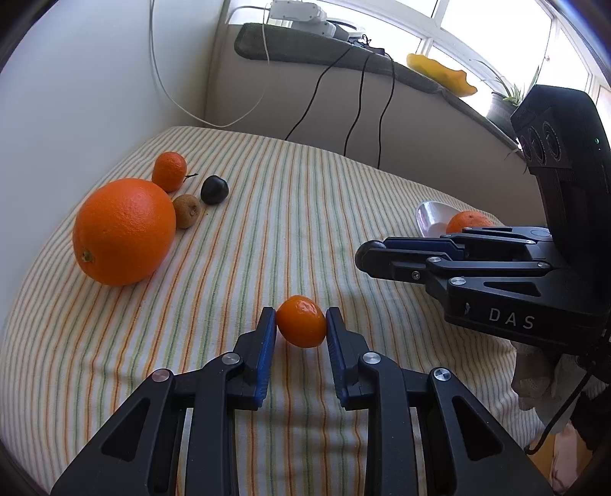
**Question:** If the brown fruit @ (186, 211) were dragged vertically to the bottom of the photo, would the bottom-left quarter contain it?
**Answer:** yes

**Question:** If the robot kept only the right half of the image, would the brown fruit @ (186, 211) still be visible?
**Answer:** no

